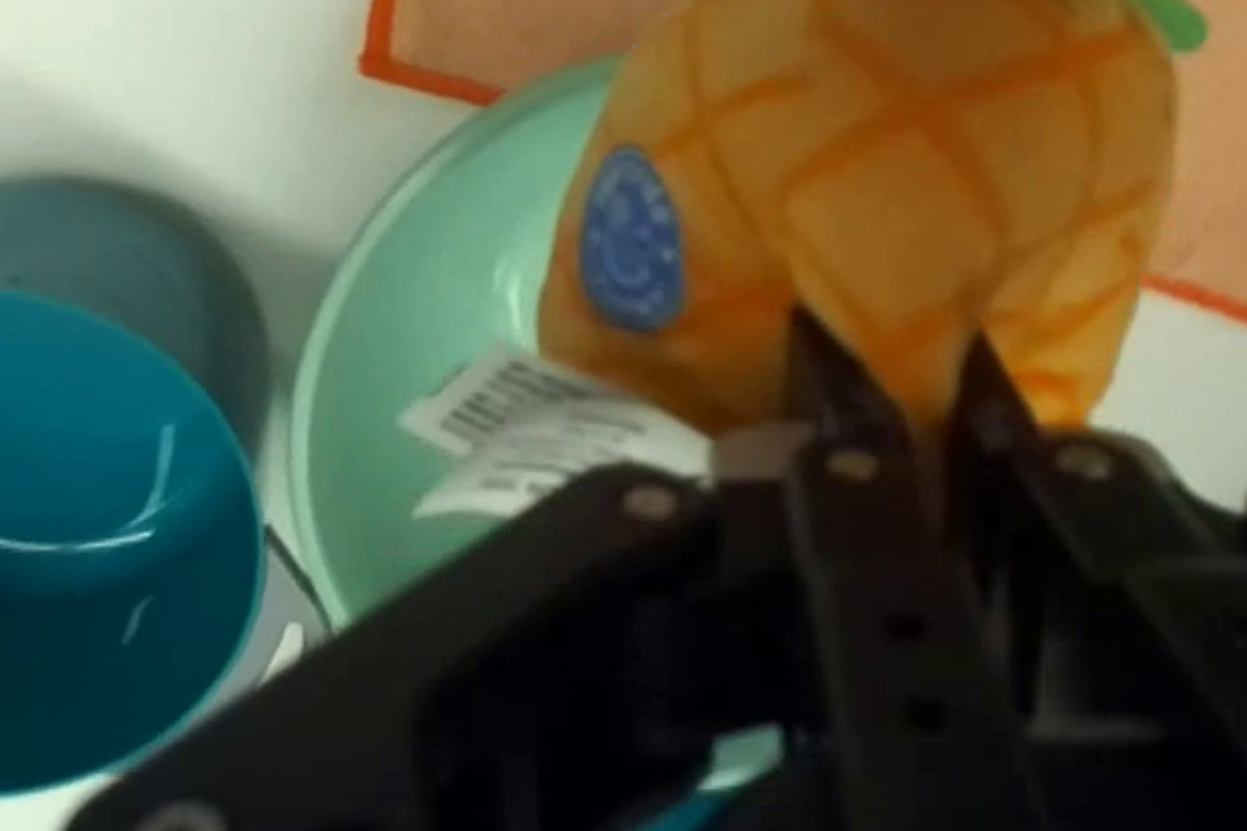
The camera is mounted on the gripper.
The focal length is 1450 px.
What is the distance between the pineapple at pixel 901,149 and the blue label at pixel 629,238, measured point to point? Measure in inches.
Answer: The vector from the pineapple at pixel 901,149 to the blue label at pixel 629,238 has a length of 1.4in.
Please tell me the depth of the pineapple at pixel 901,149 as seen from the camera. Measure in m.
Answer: The camera is separated from the pineapple at pixel 901,149 by 0.155m.
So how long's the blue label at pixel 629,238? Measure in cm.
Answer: Tip to tip, the blue label at pixel 629,238 measures about 2.2cm.
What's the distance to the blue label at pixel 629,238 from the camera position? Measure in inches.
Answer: The z-distance from the camera to the blue label at pixel 629,238 is 6.8in.
